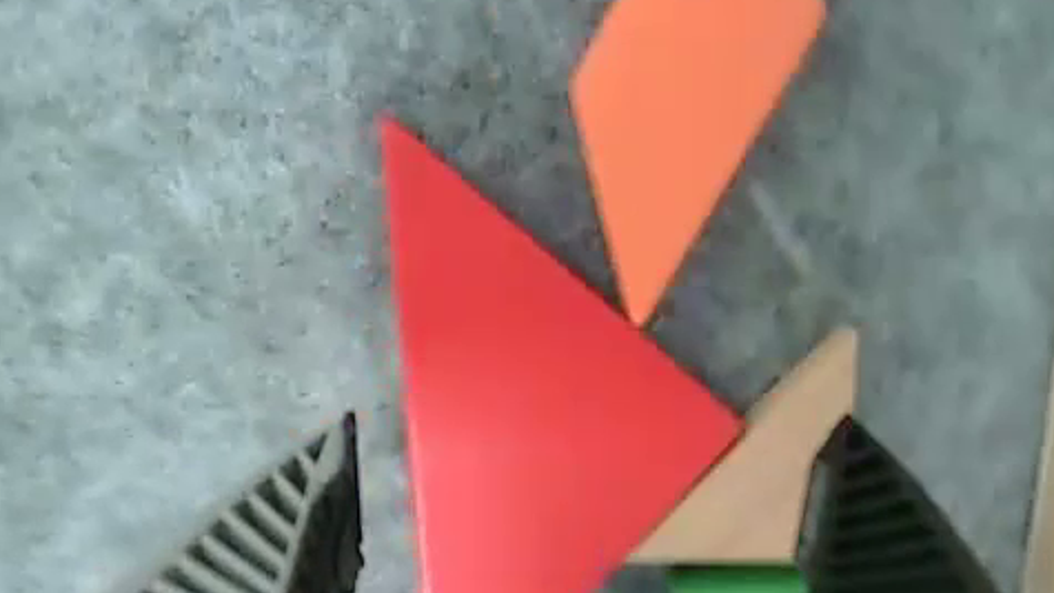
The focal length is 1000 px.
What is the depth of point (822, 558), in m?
0.097
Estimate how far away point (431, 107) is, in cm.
14.4
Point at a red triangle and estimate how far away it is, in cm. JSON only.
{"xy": [518, 480], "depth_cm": 14.6}
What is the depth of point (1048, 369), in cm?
15.9
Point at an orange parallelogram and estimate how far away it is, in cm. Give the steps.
Position in the image: (704, 43)
Edges: (611, 5), (782, 95)
Span in the image = sqrt((782 - 611)^2 + (95 - 5)^2) = 193 px
Physical span: about 2.6 cm
Distance = focal length * physical span / span in the image = 1000 * 2.6 / 193 = 13.5 cm
